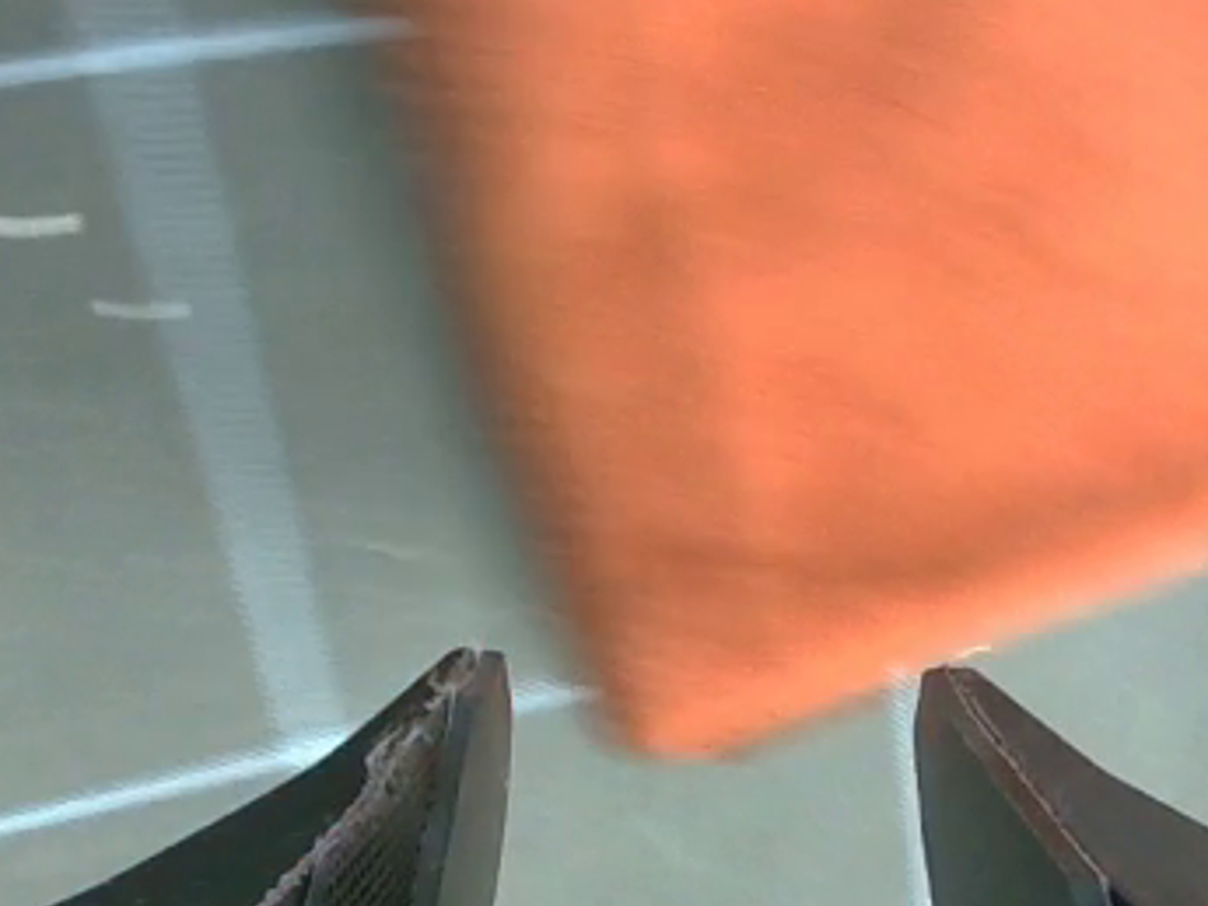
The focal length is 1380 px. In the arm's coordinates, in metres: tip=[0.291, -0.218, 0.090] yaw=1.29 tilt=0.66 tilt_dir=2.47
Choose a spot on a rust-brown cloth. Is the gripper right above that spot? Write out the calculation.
Rust-brown cloth: pixel (1031, 127)
Spot straight below the gripper: (580, 518)
Gap right in the picture ≈ 0.072 m
Gap up in the picture ≈ 0.060 m
Picture right, in the arm's axes = (cos(yaw), sin(yaw)) = (cos(1.29), sin(1.29)) = (0.277, 0.961)
Picture up, in the arm's axes = (-sin(yaw), cos(yaw)) = (-0.961, 0.277)
Move = gap right × picture right + gap up × picture up = 0.072 × (0.277, 0.961) + 0.060 × (-0.961, 0.277) = (-0.038, 0.086) m
Goal = tip + move = (0.291, -0.218) + (-0.038, 0.086) = (0.253, -0.132) m
Distance to move = √((-0.038)² + 0.086²) = 0.094 m
Lined up (within 0.02 m)? 0.094 ≥ 0.02, so no
